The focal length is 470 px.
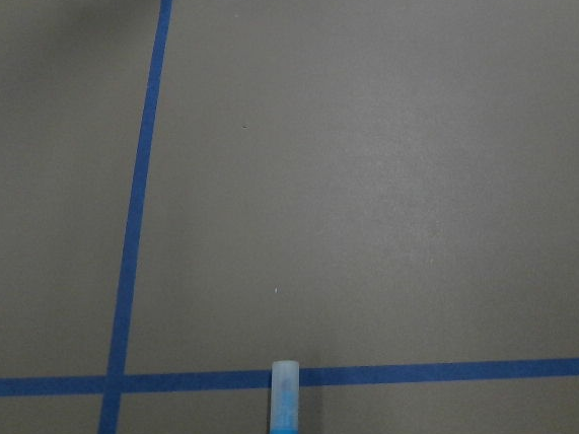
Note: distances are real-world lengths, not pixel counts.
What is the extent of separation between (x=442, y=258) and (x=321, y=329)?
0.304 feet

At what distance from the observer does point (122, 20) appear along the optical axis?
0.416m

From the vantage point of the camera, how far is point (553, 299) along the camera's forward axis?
0.291 meters

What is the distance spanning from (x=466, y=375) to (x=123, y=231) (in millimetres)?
235

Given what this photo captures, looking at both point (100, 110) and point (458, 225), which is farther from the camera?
point (100, 110)

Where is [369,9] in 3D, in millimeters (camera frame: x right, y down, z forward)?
(73, -188, 420)

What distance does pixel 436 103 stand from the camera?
36.7 cm

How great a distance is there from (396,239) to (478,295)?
6.1 cm

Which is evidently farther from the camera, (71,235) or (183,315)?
(71,235)

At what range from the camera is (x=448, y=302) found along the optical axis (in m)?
0.291

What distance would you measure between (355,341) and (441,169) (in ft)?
0.465

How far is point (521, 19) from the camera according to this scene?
41.3 cm

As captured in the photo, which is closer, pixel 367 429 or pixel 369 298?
pixel 367 429

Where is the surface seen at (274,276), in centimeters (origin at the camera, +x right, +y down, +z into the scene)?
(-1.0, 3.8, 30.1)

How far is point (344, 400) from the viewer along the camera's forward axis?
0.265 metres

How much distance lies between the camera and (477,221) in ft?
1.042

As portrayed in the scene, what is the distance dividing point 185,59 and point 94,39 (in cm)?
8.5

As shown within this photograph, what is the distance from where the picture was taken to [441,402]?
264 mm

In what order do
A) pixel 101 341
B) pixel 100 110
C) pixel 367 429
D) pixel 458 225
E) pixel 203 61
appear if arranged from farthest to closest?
pixel 203 61 → pixel 100 110 → pixel 458 225 → pixel 101 341 → pixel 367 429

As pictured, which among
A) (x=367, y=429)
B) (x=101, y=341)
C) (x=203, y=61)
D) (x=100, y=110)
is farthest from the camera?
(x=203, y=61)

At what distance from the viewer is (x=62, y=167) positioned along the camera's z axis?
0.342 metres

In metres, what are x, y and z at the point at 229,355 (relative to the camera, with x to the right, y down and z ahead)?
(-0.035, 0.082, 0.278)

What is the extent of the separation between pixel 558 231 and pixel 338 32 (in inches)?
9.43
